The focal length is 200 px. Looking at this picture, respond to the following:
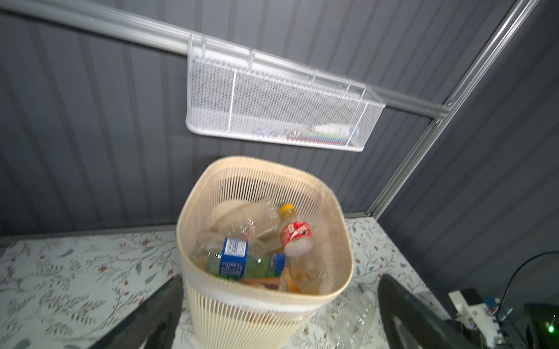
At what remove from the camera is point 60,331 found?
35.7 cm

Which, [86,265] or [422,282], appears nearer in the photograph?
[86,265]

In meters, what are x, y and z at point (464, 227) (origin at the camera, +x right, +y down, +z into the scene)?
(0.576, 0.153, 0.610)

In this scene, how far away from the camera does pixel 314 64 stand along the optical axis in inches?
17.49

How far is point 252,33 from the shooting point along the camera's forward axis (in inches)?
14.82

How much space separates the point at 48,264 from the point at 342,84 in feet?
2.493

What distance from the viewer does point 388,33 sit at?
0.451 metres

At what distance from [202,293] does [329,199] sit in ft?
0.832

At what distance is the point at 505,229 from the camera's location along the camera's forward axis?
527mm

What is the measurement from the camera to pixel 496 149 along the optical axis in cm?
54.6

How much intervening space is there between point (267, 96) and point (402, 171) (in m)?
0.694

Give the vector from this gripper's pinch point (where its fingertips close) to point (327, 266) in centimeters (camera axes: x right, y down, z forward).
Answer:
(8.1, 9.5, 24.1)

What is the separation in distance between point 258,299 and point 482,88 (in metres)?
0.809

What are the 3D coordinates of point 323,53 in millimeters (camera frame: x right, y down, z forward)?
(98, -252, 435)

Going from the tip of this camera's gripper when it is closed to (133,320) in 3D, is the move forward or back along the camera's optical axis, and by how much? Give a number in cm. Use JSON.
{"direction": "back", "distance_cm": 2.8}

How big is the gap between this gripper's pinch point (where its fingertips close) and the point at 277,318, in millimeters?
213

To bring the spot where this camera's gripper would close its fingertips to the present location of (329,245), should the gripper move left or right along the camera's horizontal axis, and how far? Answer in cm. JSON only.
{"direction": "right", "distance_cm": 8.8}

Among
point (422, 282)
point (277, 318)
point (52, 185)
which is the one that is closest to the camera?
point (277, 318)

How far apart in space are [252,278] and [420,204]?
0.694 metres

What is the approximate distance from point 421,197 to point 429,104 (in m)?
0.315

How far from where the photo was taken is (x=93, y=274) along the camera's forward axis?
17.07 inches

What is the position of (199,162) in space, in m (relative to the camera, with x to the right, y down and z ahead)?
(-0.207, -0.029, 0.506)

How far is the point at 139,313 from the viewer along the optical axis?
0.229 feet

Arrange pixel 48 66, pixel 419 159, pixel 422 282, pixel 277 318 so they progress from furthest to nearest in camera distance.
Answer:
pixel 419 159 → pixel 422 282 → pixel 48 66 → pixel 277 318

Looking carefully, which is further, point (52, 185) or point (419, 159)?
point (419, 159)

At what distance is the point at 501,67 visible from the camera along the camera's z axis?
0.544 metres

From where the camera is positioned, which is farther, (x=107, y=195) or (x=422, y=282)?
(x=422, y=282)
